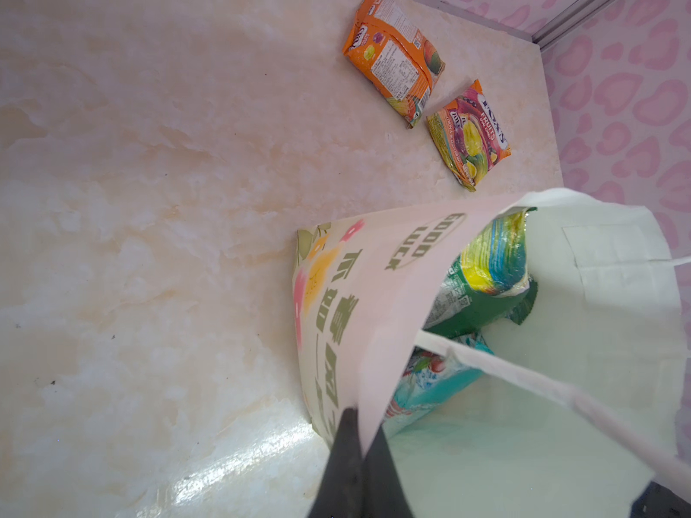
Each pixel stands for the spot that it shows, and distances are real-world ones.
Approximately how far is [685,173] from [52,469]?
0.940 m

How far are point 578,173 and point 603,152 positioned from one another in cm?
5.8

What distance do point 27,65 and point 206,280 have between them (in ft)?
0.714

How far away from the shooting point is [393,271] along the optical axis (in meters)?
0.100

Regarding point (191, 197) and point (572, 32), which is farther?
point (572, 32)

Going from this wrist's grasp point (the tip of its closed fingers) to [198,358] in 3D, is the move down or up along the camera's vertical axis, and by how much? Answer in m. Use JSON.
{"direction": "down", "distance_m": 0.039}

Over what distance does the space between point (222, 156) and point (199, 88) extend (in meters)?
0.069

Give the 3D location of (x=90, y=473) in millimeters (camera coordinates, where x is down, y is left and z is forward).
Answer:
(164, 208, 247)

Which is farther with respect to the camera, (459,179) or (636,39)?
(636,39)

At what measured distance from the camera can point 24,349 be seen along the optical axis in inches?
9.37

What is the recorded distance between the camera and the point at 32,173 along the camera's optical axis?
249 millimetres

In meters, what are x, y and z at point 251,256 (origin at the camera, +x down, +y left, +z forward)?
(-0.003, 0.099, 0.316)

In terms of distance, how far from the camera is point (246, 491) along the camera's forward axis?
0.963 feet

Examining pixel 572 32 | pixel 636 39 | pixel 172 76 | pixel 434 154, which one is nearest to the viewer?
pixel 172 76

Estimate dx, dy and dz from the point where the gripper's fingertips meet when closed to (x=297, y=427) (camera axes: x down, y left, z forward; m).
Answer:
(0.121, 0.055, 0.226)

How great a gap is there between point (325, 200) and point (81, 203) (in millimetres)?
227

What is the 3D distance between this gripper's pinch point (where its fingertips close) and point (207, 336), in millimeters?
242

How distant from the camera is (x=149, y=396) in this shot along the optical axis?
26.8 cm

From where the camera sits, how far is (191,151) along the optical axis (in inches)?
11.88

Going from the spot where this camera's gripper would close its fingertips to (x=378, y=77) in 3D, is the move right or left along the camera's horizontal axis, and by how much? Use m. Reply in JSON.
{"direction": "right", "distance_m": 0.041}

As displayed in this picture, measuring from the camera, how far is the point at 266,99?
13.42 inches

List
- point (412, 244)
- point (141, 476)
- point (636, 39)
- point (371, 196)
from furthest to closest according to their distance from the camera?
point (636, 39)
point (371, 196)
point (141, 476)
point (412, 244)

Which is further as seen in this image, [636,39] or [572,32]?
[572,32]

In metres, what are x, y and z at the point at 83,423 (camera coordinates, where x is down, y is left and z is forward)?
(0.126, 0.214, 0.249)

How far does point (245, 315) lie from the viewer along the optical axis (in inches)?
12.14

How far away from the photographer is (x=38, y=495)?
23.4cm

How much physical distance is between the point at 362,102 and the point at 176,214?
272 mm
